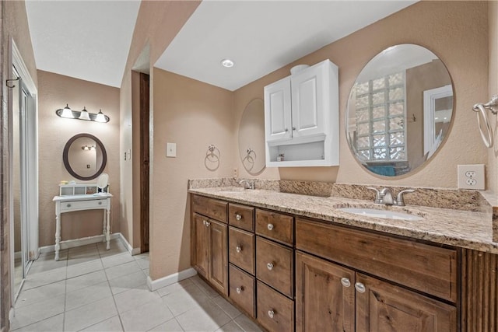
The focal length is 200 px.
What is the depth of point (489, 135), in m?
0.887
